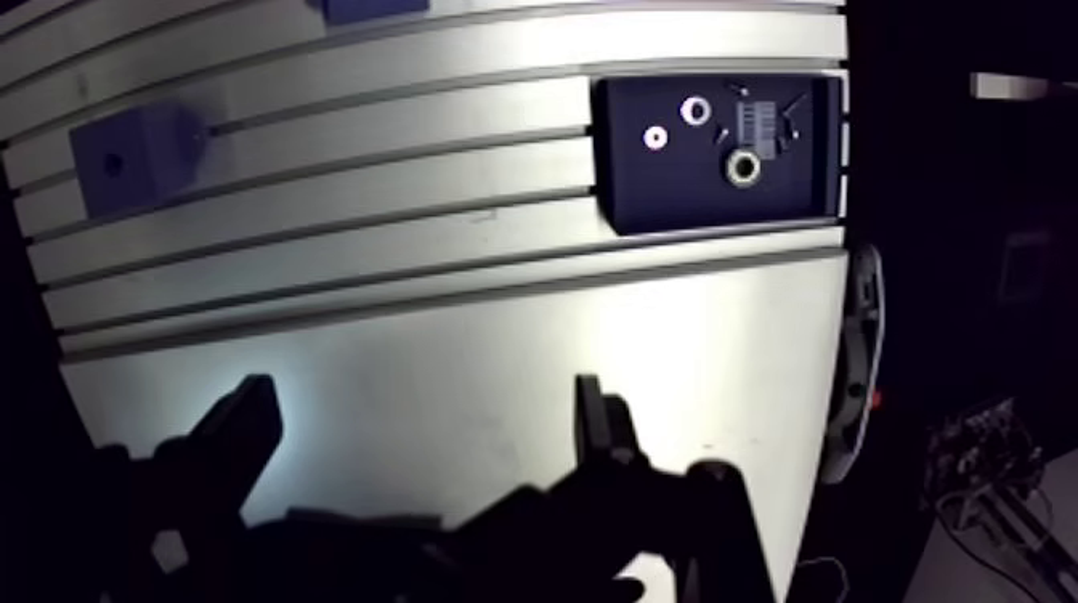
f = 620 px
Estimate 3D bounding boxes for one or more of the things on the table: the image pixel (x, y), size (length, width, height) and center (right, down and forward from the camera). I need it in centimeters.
- purple block: [137, 157], [9.1, 7.5, 7.4], [-31.3, -11.9, 40.7] cm

